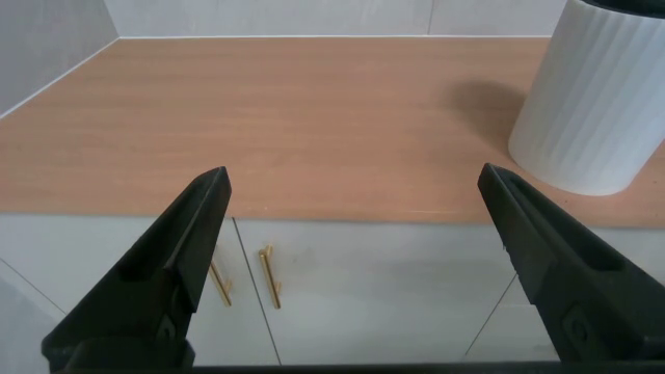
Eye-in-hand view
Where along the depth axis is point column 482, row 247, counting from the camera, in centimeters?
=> Close to 45.2 cm.
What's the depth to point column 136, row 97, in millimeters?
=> 616 mm.
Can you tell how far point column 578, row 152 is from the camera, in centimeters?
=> It's about 38.2 cm away.
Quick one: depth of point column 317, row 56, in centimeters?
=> About 76.1 cm from the camera.
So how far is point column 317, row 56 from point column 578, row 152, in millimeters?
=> Looks like 555 mm.
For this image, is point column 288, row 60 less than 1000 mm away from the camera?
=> Yes.
